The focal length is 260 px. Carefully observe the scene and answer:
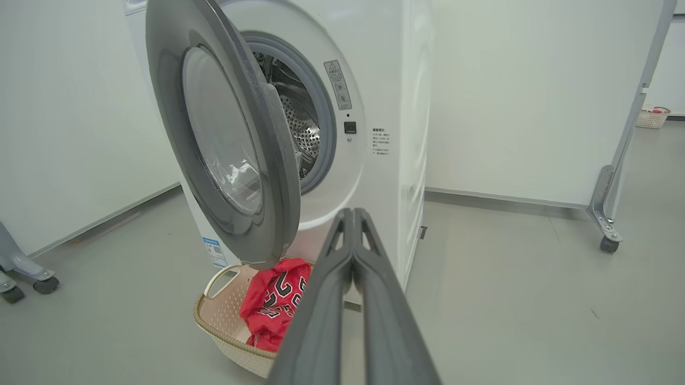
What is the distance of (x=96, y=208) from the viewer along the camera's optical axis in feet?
3.219

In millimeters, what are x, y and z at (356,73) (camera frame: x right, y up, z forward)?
(24, 216, 401)

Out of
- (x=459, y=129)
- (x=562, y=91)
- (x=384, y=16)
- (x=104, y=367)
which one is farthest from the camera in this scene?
(x=459, y=129)

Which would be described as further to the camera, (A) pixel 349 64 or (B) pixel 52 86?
(B) pixel 52 86

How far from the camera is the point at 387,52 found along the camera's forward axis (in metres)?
0.373

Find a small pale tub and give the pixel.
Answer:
[652, 117]

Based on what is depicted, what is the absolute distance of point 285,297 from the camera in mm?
581

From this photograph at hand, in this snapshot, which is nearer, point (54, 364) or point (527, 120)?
point (54, 364)

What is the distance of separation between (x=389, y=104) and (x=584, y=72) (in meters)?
0.683

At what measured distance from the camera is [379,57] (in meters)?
0.380

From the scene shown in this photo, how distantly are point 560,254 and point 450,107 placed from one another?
586 millimetres

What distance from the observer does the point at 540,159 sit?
0.843 meters

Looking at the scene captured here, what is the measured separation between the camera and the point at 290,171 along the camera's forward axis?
30.8 centimetres

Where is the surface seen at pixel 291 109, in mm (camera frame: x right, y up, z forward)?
(-94, 202, 507)

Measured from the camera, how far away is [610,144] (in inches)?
28.46

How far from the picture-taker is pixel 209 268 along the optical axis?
900 millimetres

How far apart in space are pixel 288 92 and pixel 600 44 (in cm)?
81.2

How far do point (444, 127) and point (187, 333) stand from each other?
1.012 meters
